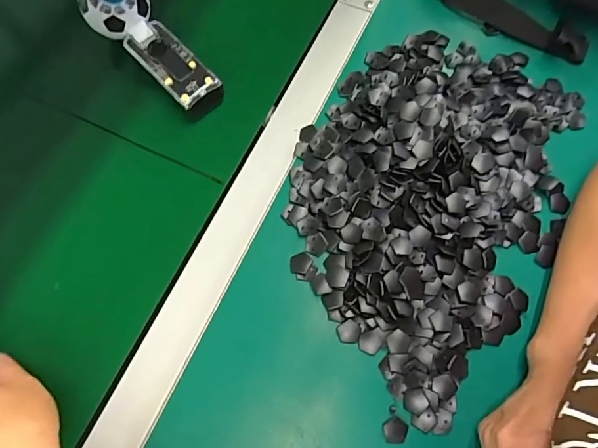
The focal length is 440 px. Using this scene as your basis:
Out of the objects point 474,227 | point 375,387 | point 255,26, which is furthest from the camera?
point 255,26

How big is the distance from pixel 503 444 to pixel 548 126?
290mm

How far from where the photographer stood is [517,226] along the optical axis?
38.2 cm

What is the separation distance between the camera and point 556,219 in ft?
1.281

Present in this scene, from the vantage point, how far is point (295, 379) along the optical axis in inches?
13.36

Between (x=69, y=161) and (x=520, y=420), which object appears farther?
(x=69, y=161)

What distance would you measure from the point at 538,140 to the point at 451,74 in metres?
0.107

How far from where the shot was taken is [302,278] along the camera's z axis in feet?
1.203

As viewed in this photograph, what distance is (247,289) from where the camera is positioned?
0.358 meters

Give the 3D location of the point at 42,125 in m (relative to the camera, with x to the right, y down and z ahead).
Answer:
(-0.250, -0.096, 0.428)

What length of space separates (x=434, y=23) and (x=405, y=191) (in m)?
0.253

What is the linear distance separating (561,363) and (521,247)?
0.108 m

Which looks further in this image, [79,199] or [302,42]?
[302,42]

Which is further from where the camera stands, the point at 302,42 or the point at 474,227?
the point at 302,42

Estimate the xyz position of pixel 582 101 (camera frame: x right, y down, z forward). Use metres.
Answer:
(0.281, -0.121, 0.434)

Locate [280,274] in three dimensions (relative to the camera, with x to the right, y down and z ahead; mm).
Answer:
(-15, 43, 367)

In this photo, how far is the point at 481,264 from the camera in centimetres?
36.6

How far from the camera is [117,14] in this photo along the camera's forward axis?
418 mm

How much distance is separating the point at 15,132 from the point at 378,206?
0.353 metres

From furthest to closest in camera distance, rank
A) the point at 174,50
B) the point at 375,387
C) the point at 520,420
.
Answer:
1. the point at 174,50
2. the point at 375,387
3. the point at 520,420

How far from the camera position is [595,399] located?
0.242 m

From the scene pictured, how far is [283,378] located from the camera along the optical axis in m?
0.339

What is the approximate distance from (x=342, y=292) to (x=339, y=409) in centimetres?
9.0
